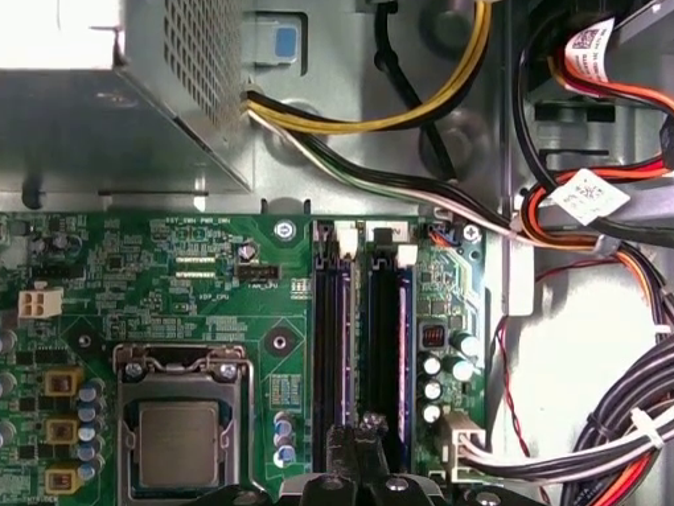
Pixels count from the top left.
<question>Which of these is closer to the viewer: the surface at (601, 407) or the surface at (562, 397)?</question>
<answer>the surface at (601, 407)</answer>
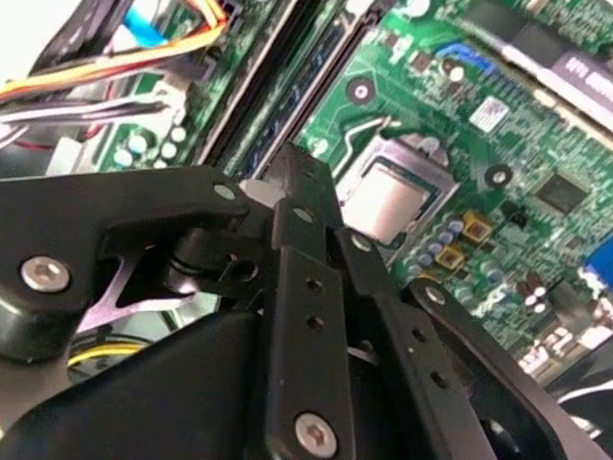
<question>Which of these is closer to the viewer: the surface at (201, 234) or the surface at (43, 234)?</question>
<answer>the surface at (43, 234)</answer>
